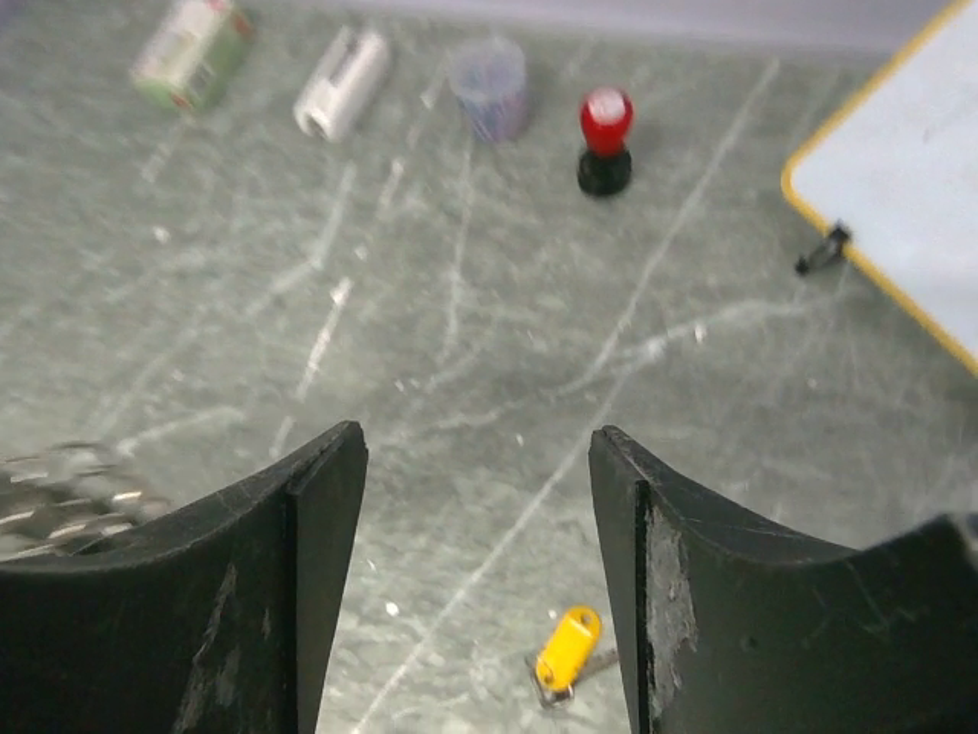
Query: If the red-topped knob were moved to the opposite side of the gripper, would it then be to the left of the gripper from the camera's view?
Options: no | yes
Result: yes
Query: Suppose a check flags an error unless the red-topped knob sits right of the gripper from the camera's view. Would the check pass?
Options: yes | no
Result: yes
